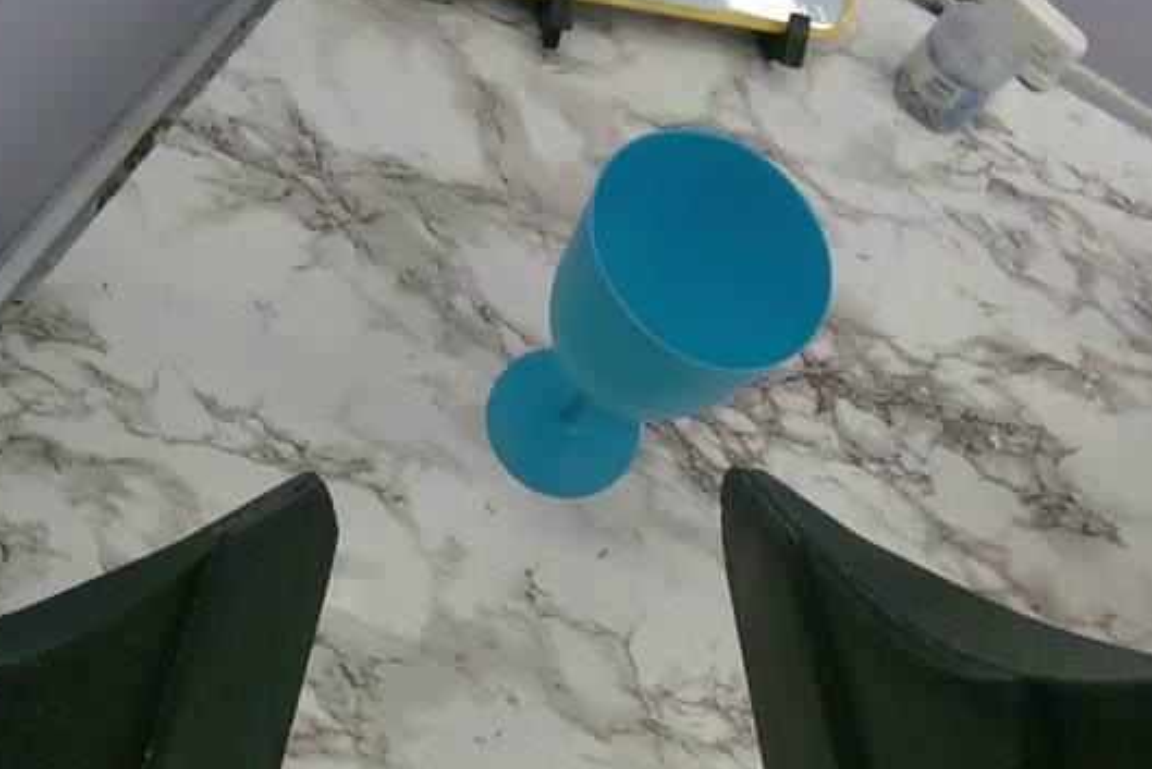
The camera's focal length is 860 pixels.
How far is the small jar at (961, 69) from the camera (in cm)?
53.1
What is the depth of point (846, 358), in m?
0.463
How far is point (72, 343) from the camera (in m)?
0.359
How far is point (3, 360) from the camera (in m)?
0.349
